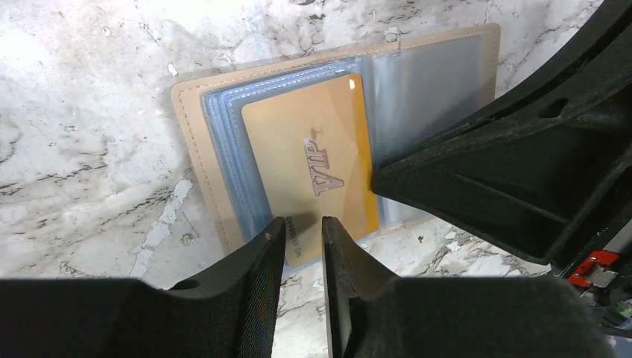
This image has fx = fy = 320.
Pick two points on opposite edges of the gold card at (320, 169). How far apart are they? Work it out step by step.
Real size ≈ 5.5 cm
Edge pixels: (265, 187), (370, 155)
Apparent size = √((370 − 265)² + (187 − 155)²) = 110 px
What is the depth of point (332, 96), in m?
0.146
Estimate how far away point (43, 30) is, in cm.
10.8
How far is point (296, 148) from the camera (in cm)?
14.7
